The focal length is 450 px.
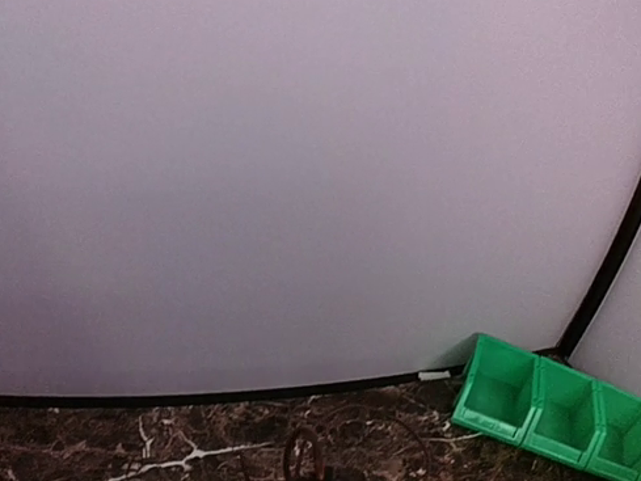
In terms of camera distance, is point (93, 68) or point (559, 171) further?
point (559, 171)

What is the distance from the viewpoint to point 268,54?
43.3 cm

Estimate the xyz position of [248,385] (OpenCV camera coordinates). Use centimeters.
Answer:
(-11.1, 22.4, 66.4)

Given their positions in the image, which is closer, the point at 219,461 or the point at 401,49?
the point at 401,49

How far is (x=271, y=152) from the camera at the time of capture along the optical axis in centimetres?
49.0

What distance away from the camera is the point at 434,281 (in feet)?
2.21

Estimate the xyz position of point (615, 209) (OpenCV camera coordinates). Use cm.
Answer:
(57.0, -6.5, 74.2)

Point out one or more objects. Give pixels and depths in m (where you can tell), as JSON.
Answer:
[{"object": "thin black wire", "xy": [291, 454]}, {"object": "green bin", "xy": [555, 408], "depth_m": 0.704}]

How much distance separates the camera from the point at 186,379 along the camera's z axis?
2.039 ft

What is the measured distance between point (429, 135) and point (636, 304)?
1.994 feet

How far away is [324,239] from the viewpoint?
0.57 metres

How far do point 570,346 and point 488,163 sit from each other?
56.8 cm

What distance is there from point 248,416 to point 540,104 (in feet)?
2.00

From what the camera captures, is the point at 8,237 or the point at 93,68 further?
the point at 8,237

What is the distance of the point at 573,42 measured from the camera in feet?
1.74

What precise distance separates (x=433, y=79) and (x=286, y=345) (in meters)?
0.42

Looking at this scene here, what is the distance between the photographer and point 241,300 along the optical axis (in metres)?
0.58

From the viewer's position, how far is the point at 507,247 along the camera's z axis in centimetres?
68.9
